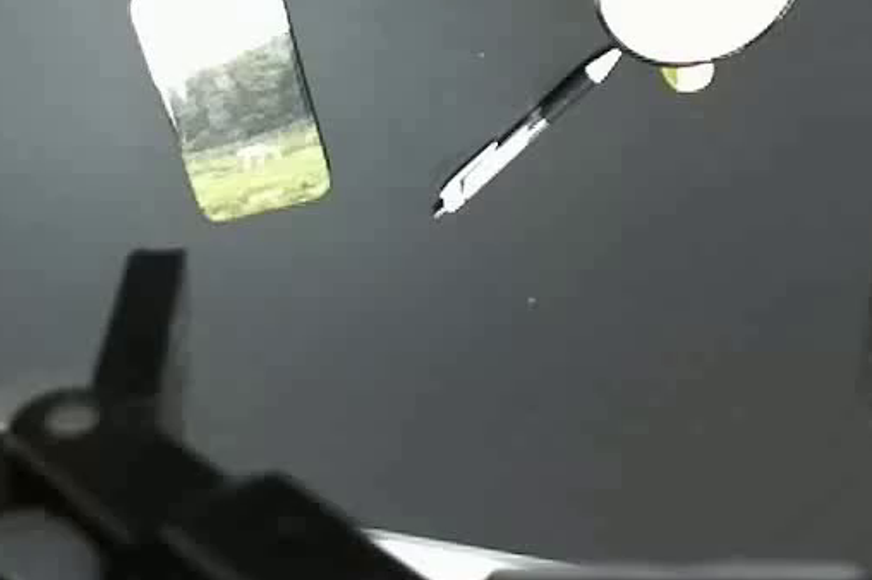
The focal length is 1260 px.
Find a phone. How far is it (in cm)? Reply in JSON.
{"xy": [211, 23], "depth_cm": 64.3}
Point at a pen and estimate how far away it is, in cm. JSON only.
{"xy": [577, 83], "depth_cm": 68.3}
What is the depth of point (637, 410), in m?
0.836
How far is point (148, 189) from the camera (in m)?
0.707
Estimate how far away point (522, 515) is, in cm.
88.7
